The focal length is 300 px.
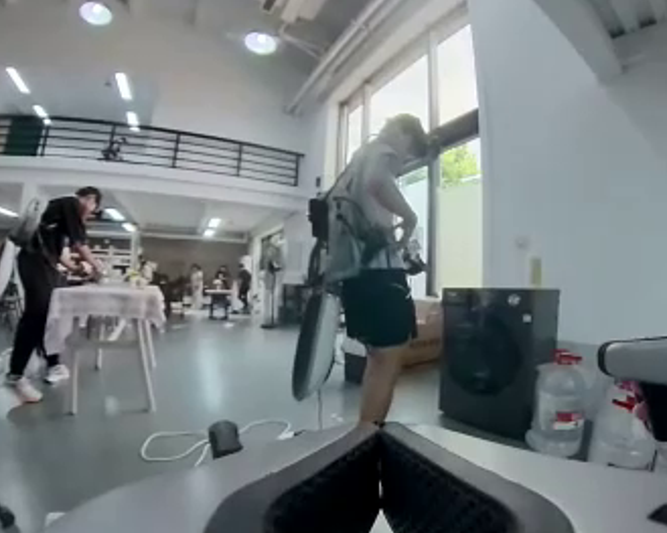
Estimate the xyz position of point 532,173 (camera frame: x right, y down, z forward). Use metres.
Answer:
(1.578, -0.769, 2.106)

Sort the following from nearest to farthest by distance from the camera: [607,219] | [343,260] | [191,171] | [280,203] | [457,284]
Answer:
[343,260] < [607,219] < [457,284] < [191,171] < [280,203]

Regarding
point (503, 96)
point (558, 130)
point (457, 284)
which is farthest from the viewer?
point (457, 284)

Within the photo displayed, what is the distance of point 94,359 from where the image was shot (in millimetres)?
2613

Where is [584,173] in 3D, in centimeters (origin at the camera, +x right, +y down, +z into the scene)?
(177.2, -68.8, 171.7)

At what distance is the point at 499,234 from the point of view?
7.799 feet

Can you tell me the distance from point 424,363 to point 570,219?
1.89 meters

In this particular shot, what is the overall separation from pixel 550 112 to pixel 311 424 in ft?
9.48

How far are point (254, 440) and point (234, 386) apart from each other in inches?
37.90

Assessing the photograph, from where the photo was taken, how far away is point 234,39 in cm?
553.0

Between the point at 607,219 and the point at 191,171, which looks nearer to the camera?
the point at 607,219

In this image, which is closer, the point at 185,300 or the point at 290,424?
the point at 290,424

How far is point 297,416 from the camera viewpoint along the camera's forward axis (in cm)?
187.8

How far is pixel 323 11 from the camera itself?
172.80 inches

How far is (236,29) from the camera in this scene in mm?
5237

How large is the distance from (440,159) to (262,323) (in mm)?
4444

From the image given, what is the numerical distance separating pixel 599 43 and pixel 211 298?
22.147 ft

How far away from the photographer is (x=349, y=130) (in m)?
5.87

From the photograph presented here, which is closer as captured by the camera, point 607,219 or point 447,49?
point 607,219

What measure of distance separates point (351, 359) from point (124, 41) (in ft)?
23.40

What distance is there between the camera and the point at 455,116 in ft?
10.87

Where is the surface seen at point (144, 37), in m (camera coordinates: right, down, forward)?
(-3.870, -4.512, 4.910)

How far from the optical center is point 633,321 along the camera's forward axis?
1385 millimetres
